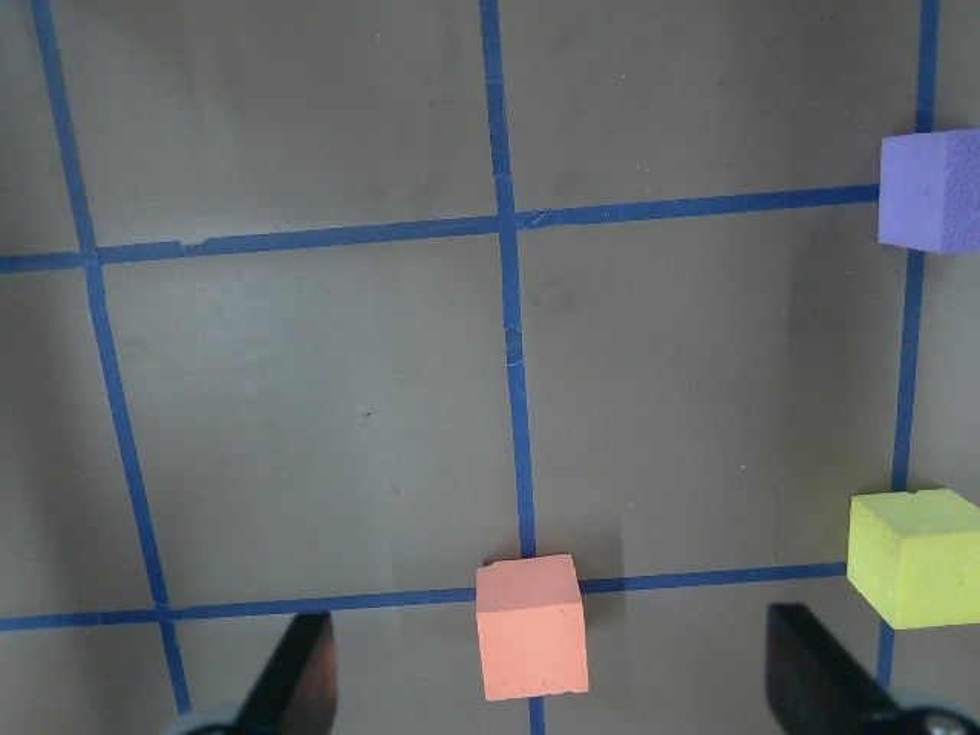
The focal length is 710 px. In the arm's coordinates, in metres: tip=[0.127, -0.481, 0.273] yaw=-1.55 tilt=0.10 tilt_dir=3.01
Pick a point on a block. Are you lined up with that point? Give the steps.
Block: pixel (529, 597)
Spot straight below the gripper: (520, 376)
Offset right in the picture ≈ 0.002 m
Offset up in the picture ≈ -0.125 m
Picture right, in the arm's axes = (cos(yaw), sin(yaw)) = (cos(-1.55), sin(-1.55)) = (0.021, -1.000)
Picture up, in the arm's axes = (-sin(yaw), cos(yaw)) = (1.000, 0.021)
Move = offset right · picture right + offset up · picture up = 0.002 · (0.021, -1.000) + (-0.125) · (1.000, 0.021) = (-0.125, -0.005) m
Goal = tip + move = (0.127, -0.481) + (-0.125, -0.005) = (0.002, -0.486) m
Length of the move = √((-0.125)² + (-0.005)²) = 0.125 m
Lined up (within 0.02 m)? 0.125 ≥ 0.02, so no
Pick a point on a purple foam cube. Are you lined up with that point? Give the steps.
Purple foam cube: pixel (930, 169)
Spot straight below the gripper: (520, 376)
Offset right in the picture ≈ 0.207 m
Offset up in the picture ≈ 0.116 m
Picture right, in the arm's axes = (cos(yaw), sin(yaw)) = (cos(-1.55), sin(-1.55)) = (0.021, -1.000)
Picture up, in the arm's axes = (-sin(yaw), cos(yaw)) = (1.000, 0.021)
Move = offset right · picture right + offset up · picture up = 0.207 · (0.021, -1.000) + 0.116 · (1.000, 0.021) = (0.120, -0.205) m
Goal = tip + move = (0.127, -0.481) + (0.120, -0.205) = (0.247, -0.686) m
Length of the move = √(0.120² + (-0.205)²) = 0.238 m
Lined up (within 0.02 m)? 0.238 ≥ 0.02, so no
